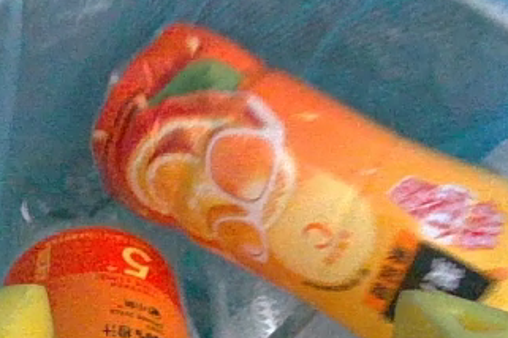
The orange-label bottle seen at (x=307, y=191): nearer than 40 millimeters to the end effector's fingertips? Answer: No
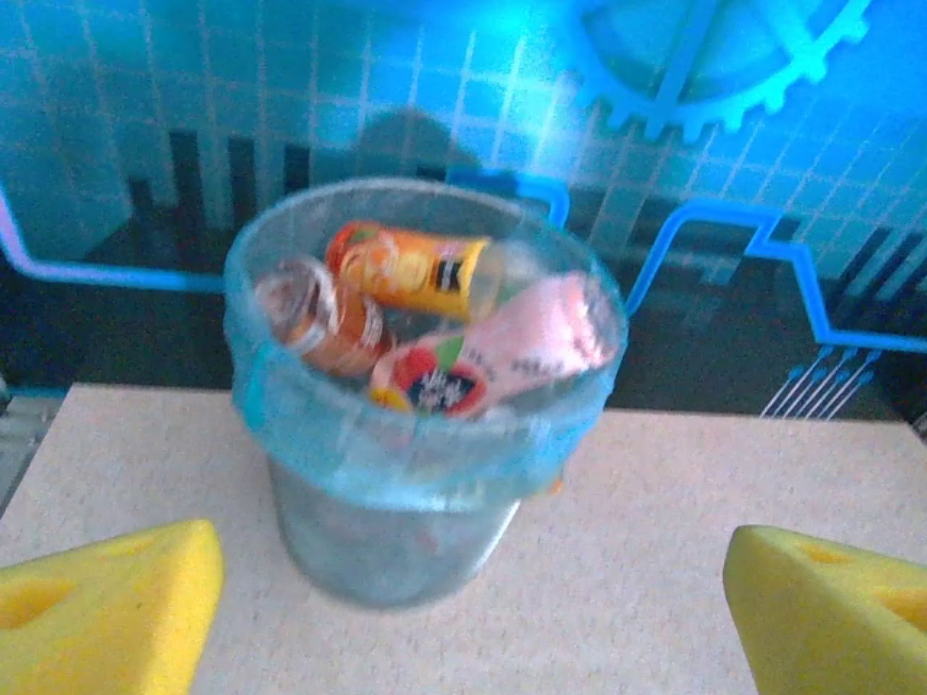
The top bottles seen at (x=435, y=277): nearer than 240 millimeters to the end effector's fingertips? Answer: No
